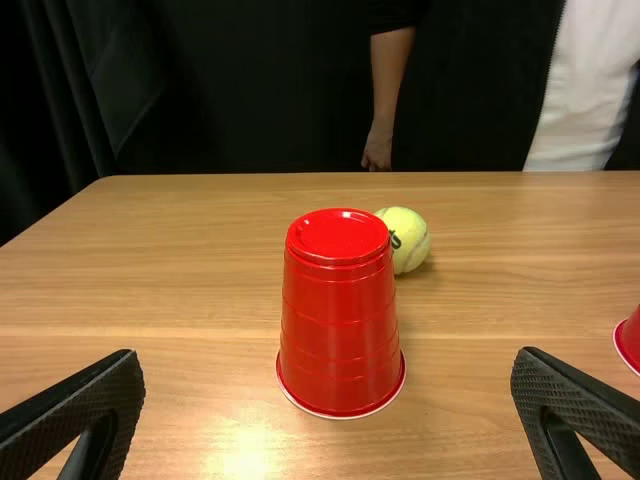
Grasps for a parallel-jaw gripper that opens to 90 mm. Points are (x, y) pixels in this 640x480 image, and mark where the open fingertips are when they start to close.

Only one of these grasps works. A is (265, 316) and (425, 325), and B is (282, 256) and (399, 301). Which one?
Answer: B

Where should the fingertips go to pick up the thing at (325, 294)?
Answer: [[265, 279], [410, 279]]

